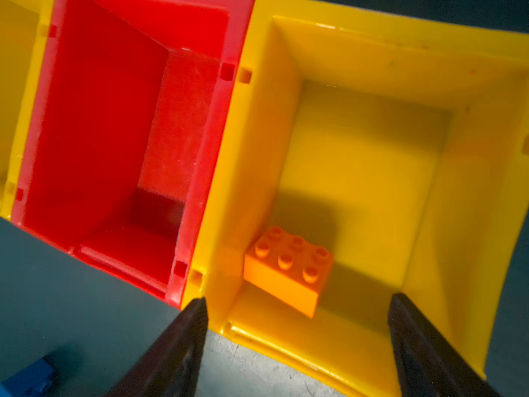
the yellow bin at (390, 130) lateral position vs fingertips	Right 7 centimetres.
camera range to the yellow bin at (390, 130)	16 centimetres.
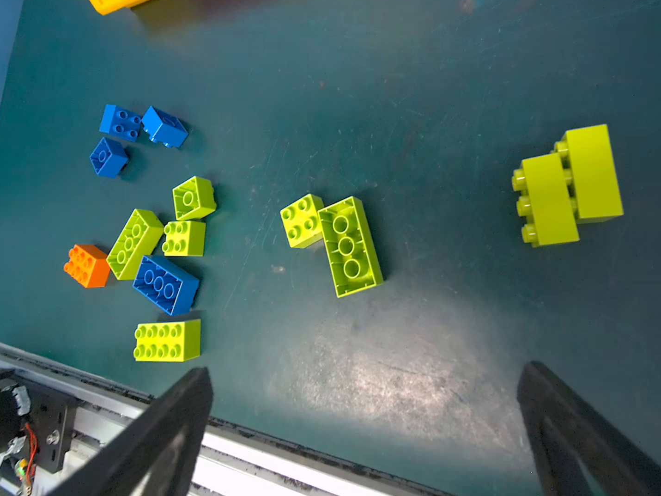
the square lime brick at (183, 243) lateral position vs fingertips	Left 16 centimetres.
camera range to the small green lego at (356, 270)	23 centimetres.
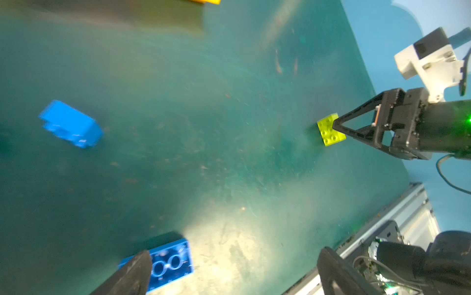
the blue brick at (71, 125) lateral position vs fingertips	Left 14 centimetres.
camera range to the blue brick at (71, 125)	15 centimetres.
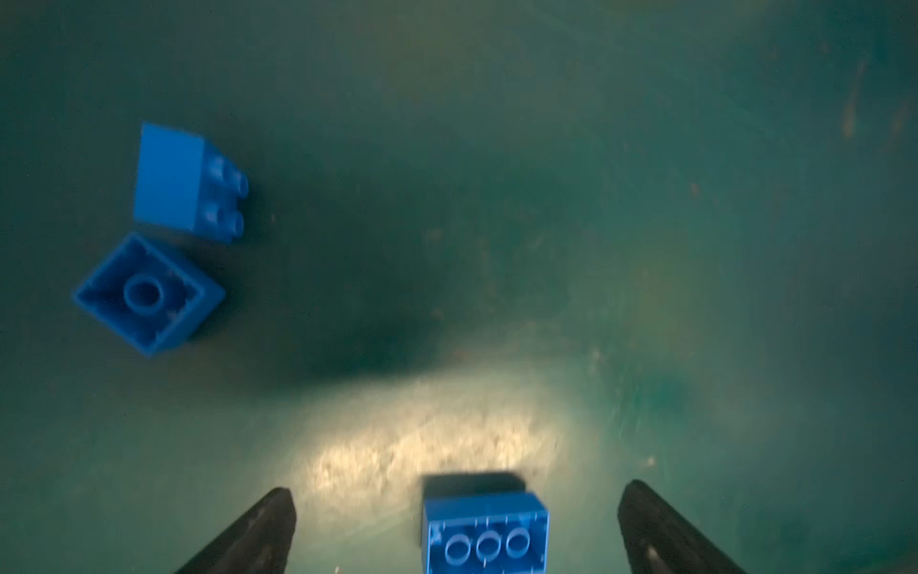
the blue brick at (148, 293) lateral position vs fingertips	Left 12 centimetres.
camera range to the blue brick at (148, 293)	13 centimetres.
